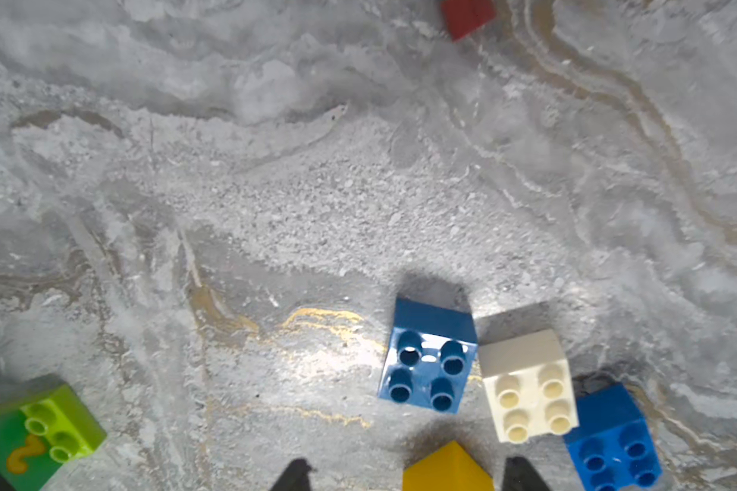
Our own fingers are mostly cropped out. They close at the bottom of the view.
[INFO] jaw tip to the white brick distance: 7 centimetres.
